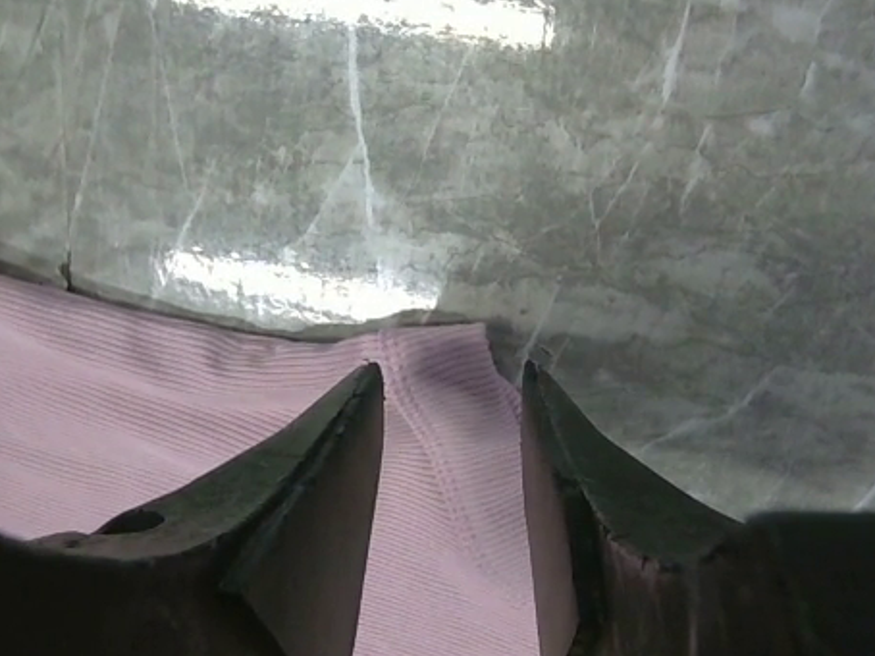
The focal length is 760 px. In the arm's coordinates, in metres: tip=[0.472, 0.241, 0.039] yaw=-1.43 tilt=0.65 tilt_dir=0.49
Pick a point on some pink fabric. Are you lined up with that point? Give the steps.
Pink fabric: pixel (22, 408)
Where the gripper would land if lowered vertically: (475, 349)
Error right in the image ≈ -0.126 m
Error up in the image ≈ -0.028 m
Image right, in the arm's axes = (cos(yaw), sin(yaw)) = (cos(-1.43), sin(-1.43)) = (0.140, -0.990)
Image up, in the arm's axes = (-sin(yaw), cos(yaw)) = (0.990, 0.140)
Move = error right * image right + error up * image up = -0.126 * (0.140, -0.990) + (-0.028) * (0.990, 0.140) = (-0.045, 0.121) m
Goal = tip + move = (0.472, 0.241) + (-0.045, 0.121) = (0.427, 0.362) m
Distance to move = sqrt((-0.045)^2 + 0.121^2) = 0.129 m
Lined up (within 0.02 m)? 0.129 >= 0.02, so no
